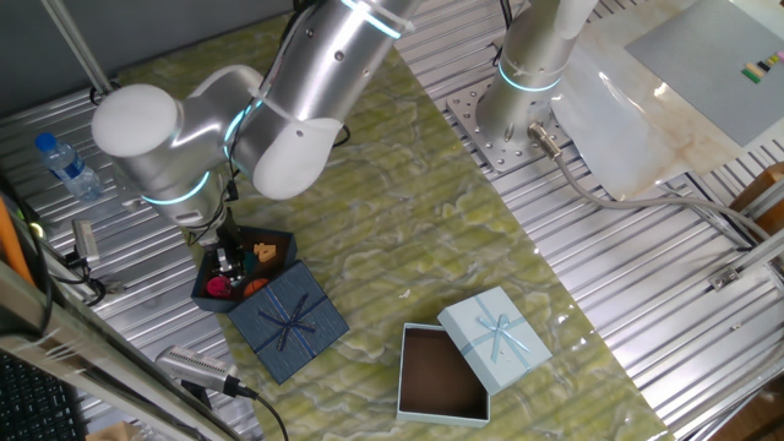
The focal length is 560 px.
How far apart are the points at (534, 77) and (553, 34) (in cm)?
10.6
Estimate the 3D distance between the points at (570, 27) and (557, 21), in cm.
3.1
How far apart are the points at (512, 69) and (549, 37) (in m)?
0.109
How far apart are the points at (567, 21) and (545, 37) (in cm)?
5.4
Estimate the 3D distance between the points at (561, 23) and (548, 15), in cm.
2.6
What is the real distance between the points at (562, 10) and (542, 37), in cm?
7.9
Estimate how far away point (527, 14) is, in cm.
96.7
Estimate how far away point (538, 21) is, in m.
0.949
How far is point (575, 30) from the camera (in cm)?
96.0
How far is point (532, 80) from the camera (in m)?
1.056
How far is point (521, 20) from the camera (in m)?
0.989
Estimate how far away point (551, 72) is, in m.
1.043
